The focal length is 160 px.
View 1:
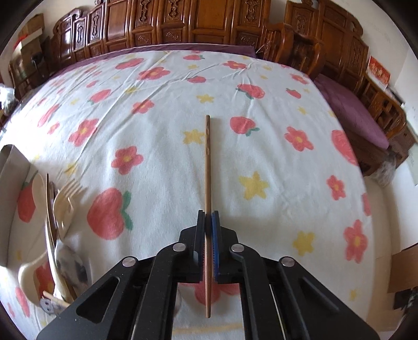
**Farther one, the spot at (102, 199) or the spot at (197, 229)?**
the spot at (102, 199)

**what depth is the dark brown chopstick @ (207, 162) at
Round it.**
around 16 cm

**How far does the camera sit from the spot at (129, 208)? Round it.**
around 13 cm

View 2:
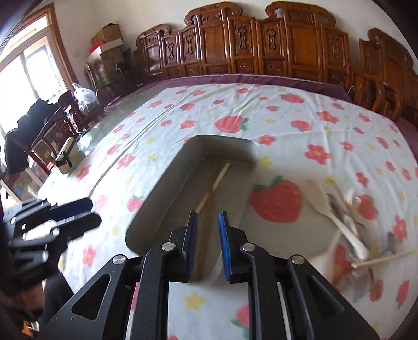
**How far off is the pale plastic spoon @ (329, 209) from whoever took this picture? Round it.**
around 18 cm

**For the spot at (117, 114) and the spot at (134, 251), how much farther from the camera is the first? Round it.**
around 49 cm

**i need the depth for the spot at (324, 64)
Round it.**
around 68 cm

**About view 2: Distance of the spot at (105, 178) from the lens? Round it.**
around 34 cm

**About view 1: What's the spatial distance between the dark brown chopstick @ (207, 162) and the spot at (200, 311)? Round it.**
around 13 cm

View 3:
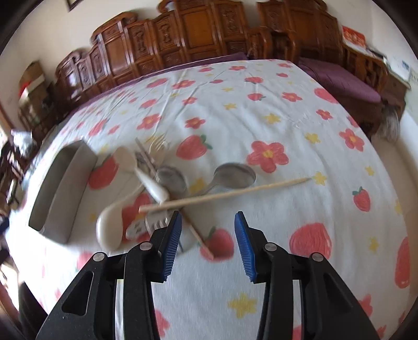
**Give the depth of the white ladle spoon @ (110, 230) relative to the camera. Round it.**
around 16 cm

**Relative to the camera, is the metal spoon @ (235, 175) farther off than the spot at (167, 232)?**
yes

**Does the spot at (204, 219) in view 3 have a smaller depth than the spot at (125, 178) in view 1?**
no

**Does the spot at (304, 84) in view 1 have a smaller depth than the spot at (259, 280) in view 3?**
no

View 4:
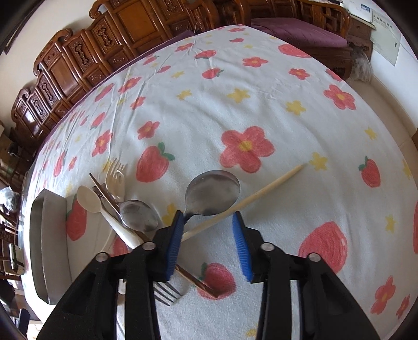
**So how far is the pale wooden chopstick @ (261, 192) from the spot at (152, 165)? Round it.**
around 12 cm

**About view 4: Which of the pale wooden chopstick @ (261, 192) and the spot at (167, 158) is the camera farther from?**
the spot at (167, 158)

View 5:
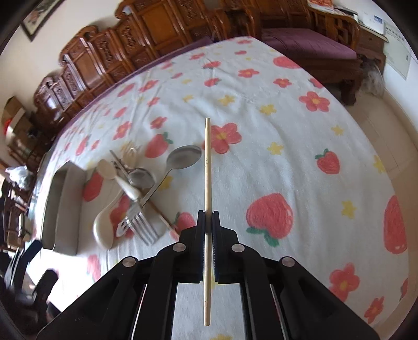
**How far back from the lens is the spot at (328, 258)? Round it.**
around 11 cm

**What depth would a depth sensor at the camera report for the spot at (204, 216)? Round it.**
around 11 cm

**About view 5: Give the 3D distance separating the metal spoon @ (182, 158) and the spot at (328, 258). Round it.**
around 21 cm

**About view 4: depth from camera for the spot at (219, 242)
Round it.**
around 13 cm

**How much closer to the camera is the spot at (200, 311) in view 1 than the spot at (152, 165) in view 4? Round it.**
9 cm

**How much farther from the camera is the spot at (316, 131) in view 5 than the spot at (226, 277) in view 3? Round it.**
5 cm

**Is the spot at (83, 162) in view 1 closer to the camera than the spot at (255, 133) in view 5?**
yes

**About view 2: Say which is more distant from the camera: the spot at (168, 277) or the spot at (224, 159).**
the spot at (224, 159)

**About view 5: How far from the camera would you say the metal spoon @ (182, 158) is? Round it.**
around 21 cm

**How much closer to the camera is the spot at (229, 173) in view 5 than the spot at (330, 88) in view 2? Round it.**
50 cm

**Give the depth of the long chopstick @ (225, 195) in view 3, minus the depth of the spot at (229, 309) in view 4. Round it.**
8 cm

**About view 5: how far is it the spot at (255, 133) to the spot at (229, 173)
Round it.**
around 7 cm

